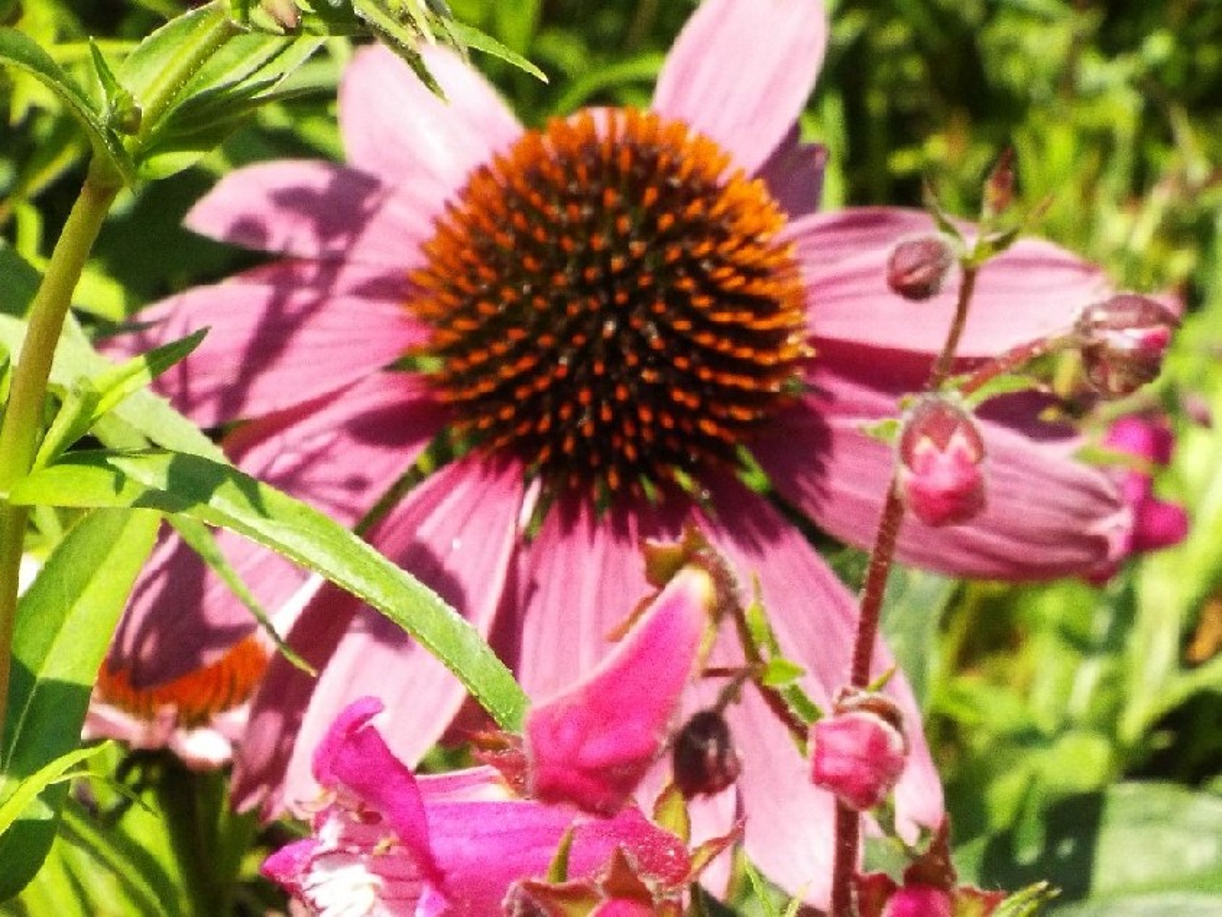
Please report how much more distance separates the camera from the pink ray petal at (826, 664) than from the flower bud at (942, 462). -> Roughly 47 mm
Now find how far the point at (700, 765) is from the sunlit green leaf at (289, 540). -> Roughly 36 mm
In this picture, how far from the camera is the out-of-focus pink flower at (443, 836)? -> Roughly 167 mm
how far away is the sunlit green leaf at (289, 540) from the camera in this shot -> Roughly 165 mm
